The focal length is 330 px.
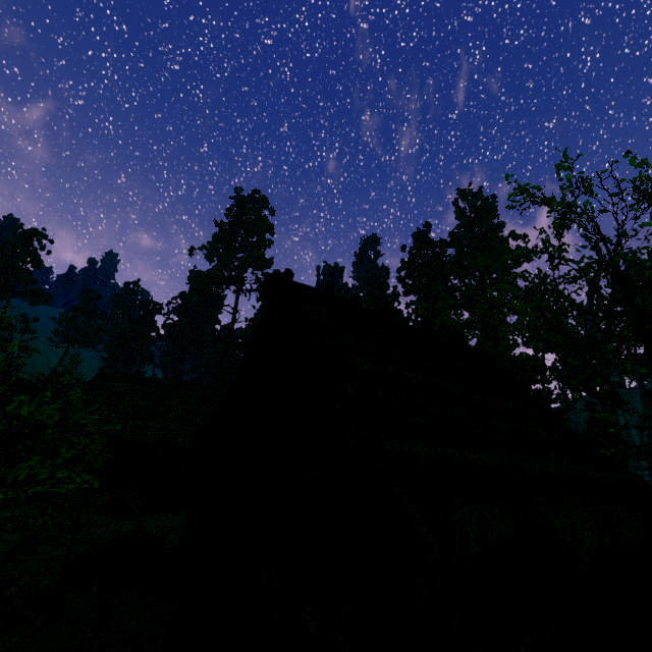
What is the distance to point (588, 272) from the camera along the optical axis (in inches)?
358

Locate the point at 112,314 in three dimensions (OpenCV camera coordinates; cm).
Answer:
(-4620, -254, 7056)

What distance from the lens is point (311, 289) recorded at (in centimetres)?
804

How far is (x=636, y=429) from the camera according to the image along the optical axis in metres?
9.97

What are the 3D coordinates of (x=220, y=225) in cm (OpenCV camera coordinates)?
(-2185, -2080, 6756)

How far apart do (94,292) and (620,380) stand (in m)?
79.1

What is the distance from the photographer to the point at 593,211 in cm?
1231

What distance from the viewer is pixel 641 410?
241 ft

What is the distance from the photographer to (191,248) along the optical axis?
64.0 m

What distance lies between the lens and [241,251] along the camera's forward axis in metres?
65.0

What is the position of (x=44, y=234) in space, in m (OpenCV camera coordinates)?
(-51.92, -16.81, 60.09)

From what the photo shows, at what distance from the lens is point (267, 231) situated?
67.8 meters

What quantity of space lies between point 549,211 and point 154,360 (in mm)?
86299

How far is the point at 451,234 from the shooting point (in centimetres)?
6334
